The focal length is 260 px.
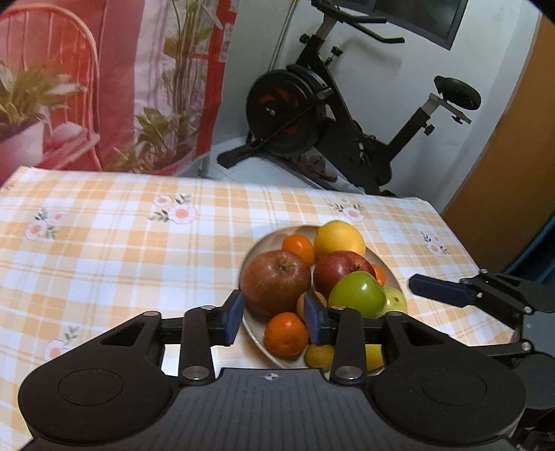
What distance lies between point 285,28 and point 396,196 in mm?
1193

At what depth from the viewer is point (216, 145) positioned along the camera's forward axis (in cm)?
143.3

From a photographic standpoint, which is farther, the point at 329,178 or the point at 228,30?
the point at 329,178

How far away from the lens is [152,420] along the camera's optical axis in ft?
0.132

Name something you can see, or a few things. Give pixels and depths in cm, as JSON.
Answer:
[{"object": "orange-and-white checked tablecloth", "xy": [103, 243], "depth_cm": 25.9}, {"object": "shallow cream ceramic bowl", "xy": [253, 326], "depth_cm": 22.4}, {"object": "small orange mandarin", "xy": [285, 334], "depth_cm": 20.4}, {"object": "big russet-red apple", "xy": [275, 281], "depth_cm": 21.6}]

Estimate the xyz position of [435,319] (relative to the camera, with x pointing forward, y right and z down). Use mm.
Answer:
(293, 228, 117)

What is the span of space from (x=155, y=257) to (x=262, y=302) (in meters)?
0.135

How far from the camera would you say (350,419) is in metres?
0.043

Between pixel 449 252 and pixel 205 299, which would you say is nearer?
pixel 205 299

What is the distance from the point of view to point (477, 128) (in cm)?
88.8

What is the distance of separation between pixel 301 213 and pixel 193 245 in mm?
170

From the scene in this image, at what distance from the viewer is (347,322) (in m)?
0.091

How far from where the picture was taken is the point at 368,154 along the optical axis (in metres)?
1.082

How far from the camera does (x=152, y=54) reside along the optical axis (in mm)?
483

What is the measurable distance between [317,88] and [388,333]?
1.193 m

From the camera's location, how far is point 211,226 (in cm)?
32.1

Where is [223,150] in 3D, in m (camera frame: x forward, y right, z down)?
(1.417, -0.274, -0.490)
